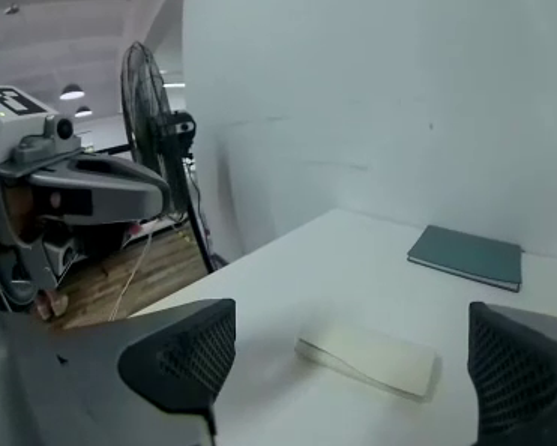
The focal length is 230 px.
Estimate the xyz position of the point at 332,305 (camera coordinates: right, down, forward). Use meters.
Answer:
(0.084, 0.139, 0.366)

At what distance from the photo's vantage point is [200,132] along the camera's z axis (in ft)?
4.79

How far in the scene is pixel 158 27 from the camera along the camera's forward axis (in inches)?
76.58

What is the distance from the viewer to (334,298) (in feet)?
1.25

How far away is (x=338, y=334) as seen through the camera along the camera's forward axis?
28.8 cm

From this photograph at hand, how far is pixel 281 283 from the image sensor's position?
443 mm

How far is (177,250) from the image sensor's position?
2545 millimetres

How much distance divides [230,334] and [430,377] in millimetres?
239

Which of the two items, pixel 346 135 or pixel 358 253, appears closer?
pixel 358 253

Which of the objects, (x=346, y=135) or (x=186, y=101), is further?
(x=186, y=101)

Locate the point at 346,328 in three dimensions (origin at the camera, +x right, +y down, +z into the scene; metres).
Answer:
(0.087, 0.150, 0.300)

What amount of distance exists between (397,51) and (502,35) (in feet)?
0.80

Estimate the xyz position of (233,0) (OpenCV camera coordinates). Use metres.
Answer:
(-0.289, -1.016, 0.809)

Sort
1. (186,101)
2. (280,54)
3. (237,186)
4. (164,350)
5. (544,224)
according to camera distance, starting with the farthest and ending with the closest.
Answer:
(186,101), (237,186), (280,54), (544,224), (164,350)

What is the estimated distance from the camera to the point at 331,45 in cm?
52.6

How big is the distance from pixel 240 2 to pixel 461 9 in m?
0.95

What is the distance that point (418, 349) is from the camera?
0.23 m

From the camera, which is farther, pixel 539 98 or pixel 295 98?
pixel 295 98

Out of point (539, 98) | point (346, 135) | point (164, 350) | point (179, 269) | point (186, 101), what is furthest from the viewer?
point (179, 269)

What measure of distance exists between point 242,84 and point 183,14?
1.09 metres

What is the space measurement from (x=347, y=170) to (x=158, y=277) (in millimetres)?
2122

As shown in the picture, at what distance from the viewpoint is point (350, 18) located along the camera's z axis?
446 mm

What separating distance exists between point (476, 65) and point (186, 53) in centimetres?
173.2
